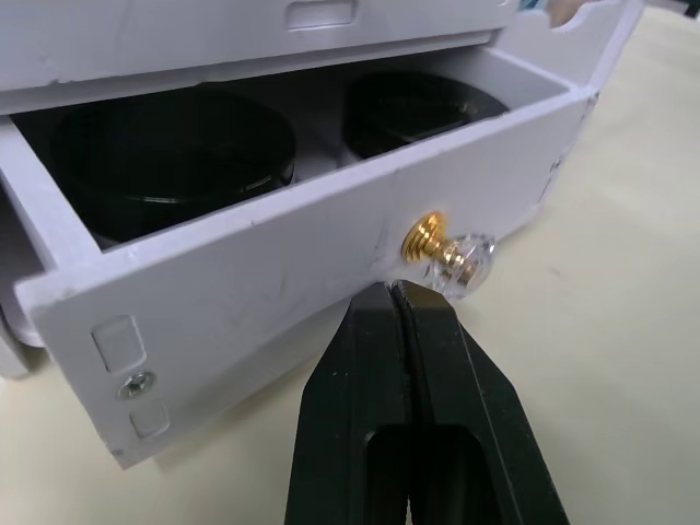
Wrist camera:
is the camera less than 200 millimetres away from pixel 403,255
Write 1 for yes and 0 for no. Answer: 1
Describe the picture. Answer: A dark gripper points at a partly open white drawer with a gold and clear knob and two dark, round-looking objects inside, on a pale surface.
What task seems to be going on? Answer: The gripper seems to be opening or closing a small drawer.
